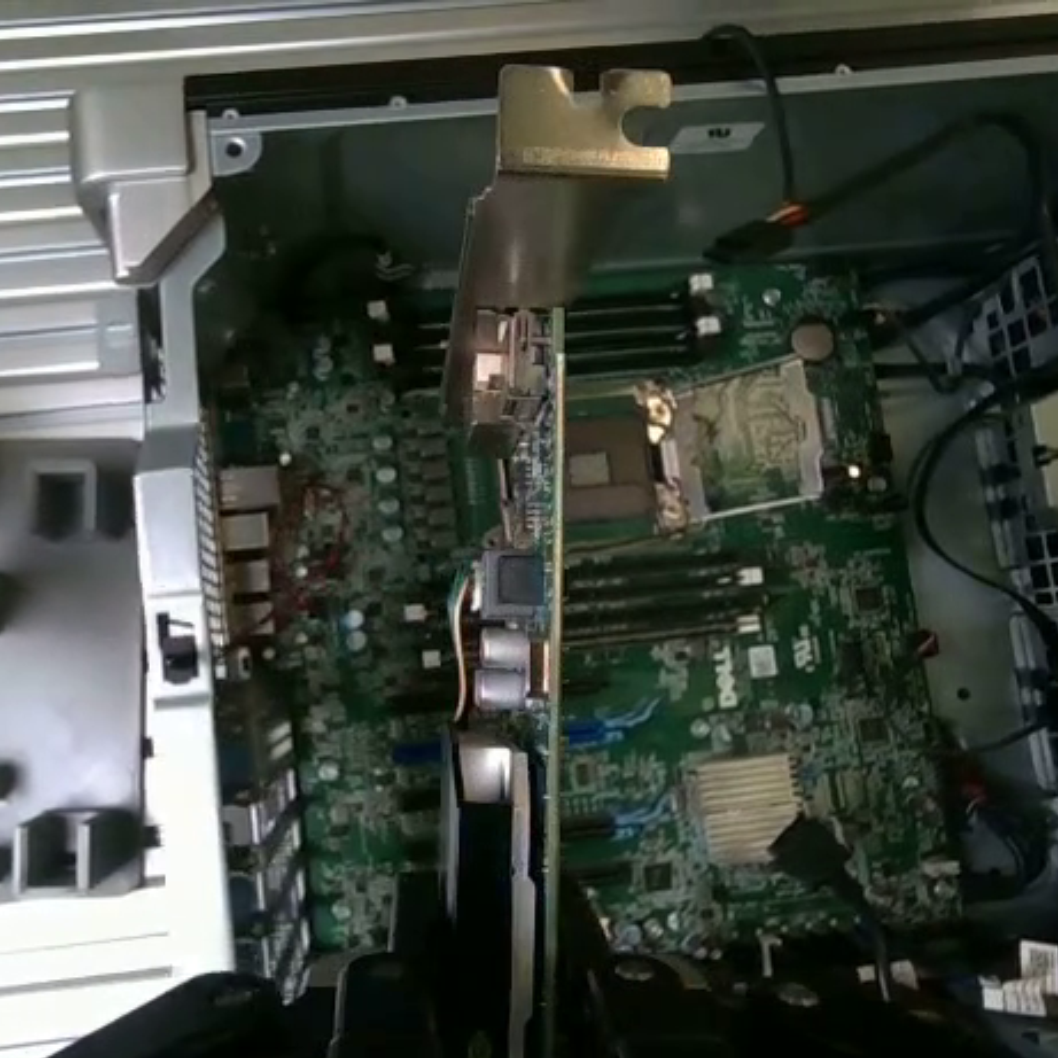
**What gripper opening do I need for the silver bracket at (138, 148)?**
approximately 0.040 meters

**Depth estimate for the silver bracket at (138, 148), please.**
approximately 0.262 meters

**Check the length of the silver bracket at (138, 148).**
approximately 0.057 meters

